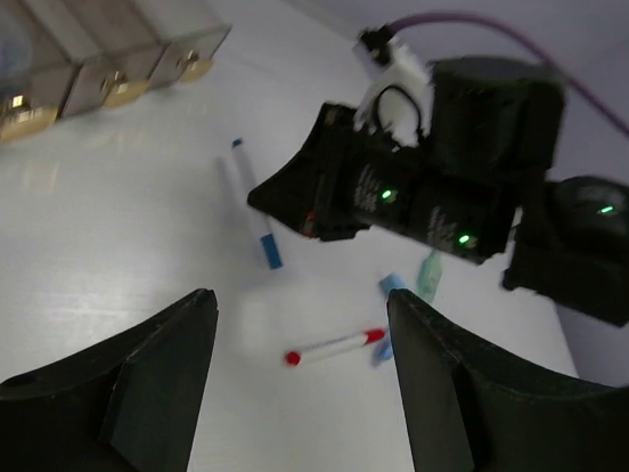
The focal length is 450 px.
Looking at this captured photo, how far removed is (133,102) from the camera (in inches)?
15.04

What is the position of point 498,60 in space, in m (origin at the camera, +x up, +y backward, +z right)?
(0.098, -0.249, 0.103)

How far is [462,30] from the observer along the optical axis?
0.746 metres

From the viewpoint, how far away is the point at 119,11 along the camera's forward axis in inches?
13.98

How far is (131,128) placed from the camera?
0.370m

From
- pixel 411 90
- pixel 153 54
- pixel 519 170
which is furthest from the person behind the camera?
pixel 153 54

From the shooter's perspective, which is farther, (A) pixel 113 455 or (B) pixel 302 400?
(B) pixel 302 400

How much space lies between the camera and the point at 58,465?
61 mm

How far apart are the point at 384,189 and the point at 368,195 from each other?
0.013 m

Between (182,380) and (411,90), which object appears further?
(411,90)

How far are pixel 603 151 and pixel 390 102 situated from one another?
67.6 cm

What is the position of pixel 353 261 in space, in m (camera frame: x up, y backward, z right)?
(-0.028, -0.477, 0.042)

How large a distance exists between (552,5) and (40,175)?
0.780 metres

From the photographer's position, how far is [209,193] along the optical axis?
393 mm

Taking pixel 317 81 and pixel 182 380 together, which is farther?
pixel 317 81

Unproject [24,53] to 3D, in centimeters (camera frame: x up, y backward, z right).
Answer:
(11.3, -27.7, -17.9)

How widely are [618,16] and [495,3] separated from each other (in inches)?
9.37

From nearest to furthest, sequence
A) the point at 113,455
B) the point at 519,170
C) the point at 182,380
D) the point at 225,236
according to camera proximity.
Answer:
the point at 113,455 < the point at 182,380 < the point at 519,170 < the point at 225,236

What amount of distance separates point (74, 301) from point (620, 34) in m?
0.958

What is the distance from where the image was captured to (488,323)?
600 mm

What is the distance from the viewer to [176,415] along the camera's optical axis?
0.350ft

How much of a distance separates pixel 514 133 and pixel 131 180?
0.275m

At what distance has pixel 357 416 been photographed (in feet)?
1.290
